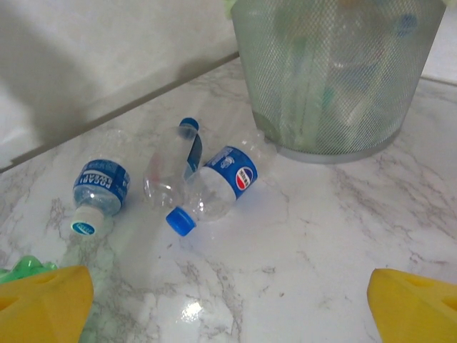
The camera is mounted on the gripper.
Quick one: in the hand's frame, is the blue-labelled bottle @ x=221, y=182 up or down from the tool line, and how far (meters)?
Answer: down 0.067
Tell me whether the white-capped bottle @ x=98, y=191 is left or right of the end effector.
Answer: left
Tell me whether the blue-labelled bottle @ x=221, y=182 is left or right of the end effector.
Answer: left
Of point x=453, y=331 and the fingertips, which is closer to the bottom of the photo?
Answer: point x=453, y=331
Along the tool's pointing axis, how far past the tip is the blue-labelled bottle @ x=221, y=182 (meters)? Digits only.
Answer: 0.210
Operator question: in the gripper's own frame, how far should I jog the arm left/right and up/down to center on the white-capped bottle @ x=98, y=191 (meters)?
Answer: left 0.158, down 0.087
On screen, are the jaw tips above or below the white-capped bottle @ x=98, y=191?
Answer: below
